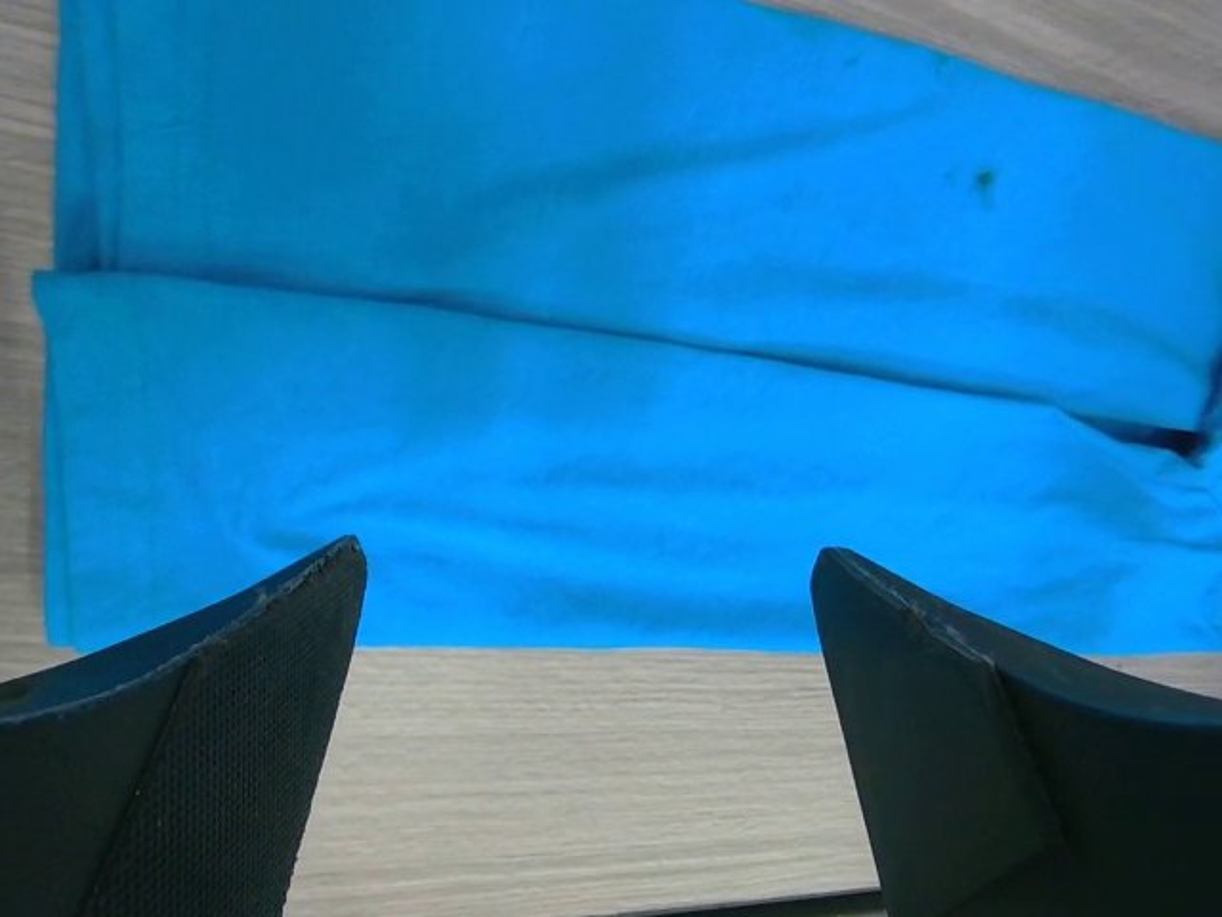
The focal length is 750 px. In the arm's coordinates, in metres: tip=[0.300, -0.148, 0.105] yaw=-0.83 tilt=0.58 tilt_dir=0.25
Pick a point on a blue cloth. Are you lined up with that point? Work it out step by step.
Blue cloth: pixel (676, 297)
Going straight down, the gripper lands at: (510, 420)
Gap right in the image ≈ 0.053 m
Gap up in the image ≈ 0.036 m
Image right, in the arm's axes = (cos(yaw), sin(yaw)) = (cos(-0.83), sin(-0.83)) = (0.675, -0.738)
Image up, in the arm's axes = (-sin(yaw), cos(yaw)) = (0.738, 0.675)
Move = gap right × image right + gap up × image up = 0.053 × (0.675, -0.738) + 0.036 × (0.738, 0.675) = (0.062, -0.015) m
New position = tip + move = (0.300, -0.148) + (0.062, -0.015) = (0.362, -0.163) m
Distance to move = √(0.062² + (-0.015)²) = 0.064 m
Lined up (within 0.02 m)? 0.064 ≥ 0.02, so no
